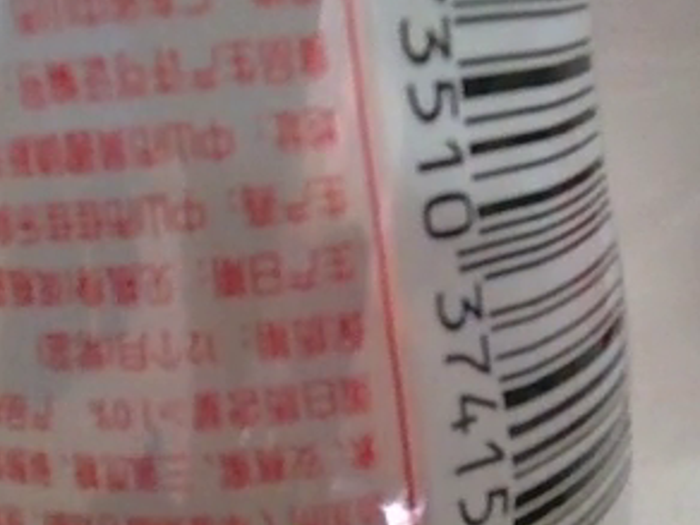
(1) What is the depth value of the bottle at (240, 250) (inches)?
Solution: 2.0 in
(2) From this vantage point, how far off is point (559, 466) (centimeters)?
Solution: 6.0 cm
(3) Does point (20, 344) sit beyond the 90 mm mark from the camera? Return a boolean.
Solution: false
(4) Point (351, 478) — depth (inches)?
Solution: 2.0 in
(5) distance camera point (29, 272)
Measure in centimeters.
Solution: 5.1 cm
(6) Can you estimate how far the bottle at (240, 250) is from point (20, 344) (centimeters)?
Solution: 1.4 cm
